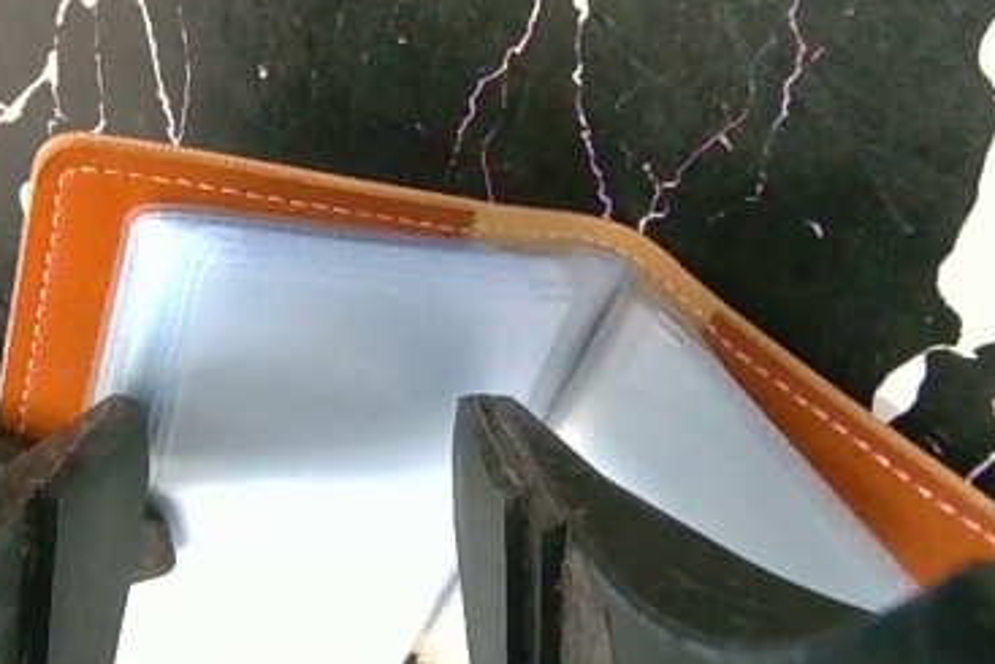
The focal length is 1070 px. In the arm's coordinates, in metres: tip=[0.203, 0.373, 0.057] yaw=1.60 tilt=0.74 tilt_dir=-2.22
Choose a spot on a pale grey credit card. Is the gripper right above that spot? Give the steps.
Pale grey credit card: pixel (275, 581)
Going straight down, the gripper lands at: (300, 410)
Gap right in the picture ≈ -0.007 m
Gap up in the picture ≈ -0.036 m
Picture right, in the arm's axes = (cos(yaw), sin(yaw)) = (cos(1.60), sin(1.60)) = (-0.029, 1.000)
Picture up, in the arm's axes = (-sin(yaw), cos(yaw)) = (-1.000, -0.029)
Move = gap right · picture right + gap up · picture up = -0.007 · (-0.029, 1.000) + (-0.036) · (-1.000, -0.029) = (0.036, -0.006) m
New position = tip + move = (0.203, 0.373) + (0.036, -0.006) = (0.239, 0.367) m
Distance to move = √(0.036² + (-0.006)²) = 0.036 m
Lined up (within 0.02 m)? 0.036 ≥ 0.02, so no
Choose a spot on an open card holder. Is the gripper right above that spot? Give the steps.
Open card holder: pixel (71, 212)
Going straight down, the gripper lands at: (300, 410)
Gap right in the picture ≈ -0.023 m
Gap up in the picture ≈ 0.030 m
Picture right, in the arm's axes = (cos(yaw), sin(yaw)) = (cos(1.60), sin(1.60)) = (-0.029, 1.000)
Picture up, in the arm's axes = (-sin(yaw), cos(yaw)) = (-1.000, -0.029)
Move = gap right · picture right + gap up · picture up = -0.023 · (-0.029, 1.000) + 0.030 · (-1.000, -0.029) = (-0.029, -0.024) m
New position = tip + move = (0.203, 0.373) + (-0.029, -0.024) = (0.174, 0.349) m
Distance to move = √((-0.029)² + (-0.024)²) = 0.038 m
Lined up (within 0.02 m)? 0.038 ≥ 0.02, so no
